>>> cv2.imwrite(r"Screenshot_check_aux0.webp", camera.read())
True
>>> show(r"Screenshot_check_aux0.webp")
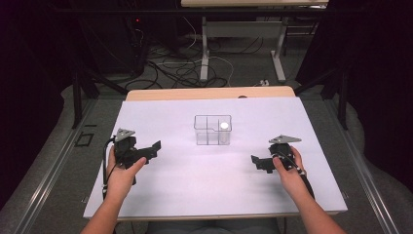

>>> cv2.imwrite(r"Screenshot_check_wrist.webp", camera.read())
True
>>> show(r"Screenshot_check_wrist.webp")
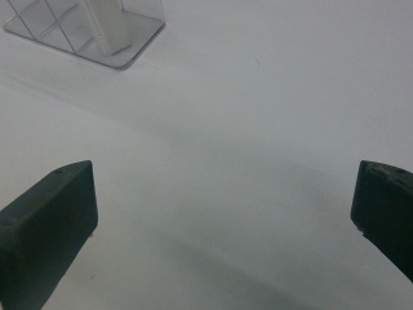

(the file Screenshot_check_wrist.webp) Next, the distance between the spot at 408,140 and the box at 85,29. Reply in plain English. I get 20.2 cm.
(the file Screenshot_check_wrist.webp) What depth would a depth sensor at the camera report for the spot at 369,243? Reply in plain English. It's roughly 12.5 cm from the lens.
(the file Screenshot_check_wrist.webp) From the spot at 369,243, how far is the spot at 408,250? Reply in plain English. approx 5.9 cm
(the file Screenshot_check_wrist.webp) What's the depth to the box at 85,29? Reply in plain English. Somewhere near 18.1 cm.
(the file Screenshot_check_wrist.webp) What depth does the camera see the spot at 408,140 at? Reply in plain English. It's about 14.9 cm away.
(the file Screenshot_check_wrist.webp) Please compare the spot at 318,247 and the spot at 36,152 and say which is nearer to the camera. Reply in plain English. It's the spot at 318,247.
